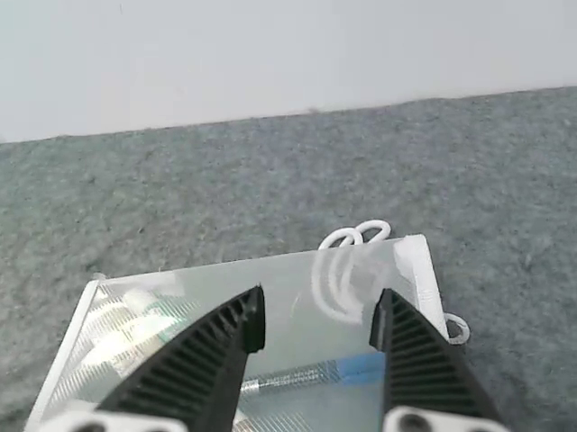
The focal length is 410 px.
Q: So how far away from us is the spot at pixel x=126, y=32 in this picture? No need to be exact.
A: 41 centimetres.
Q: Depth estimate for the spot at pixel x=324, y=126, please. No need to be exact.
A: 40 centimetres.
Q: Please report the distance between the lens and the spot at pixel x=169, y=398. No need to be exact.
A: 8 centimetres.
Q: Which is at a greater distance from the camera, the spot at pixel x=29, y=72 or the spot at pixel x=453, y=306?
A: The spot at pixel x=29, y=72.
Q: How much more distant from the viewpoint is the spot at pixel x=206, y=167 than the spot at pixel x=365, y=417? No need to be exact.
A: 17 centimetres.
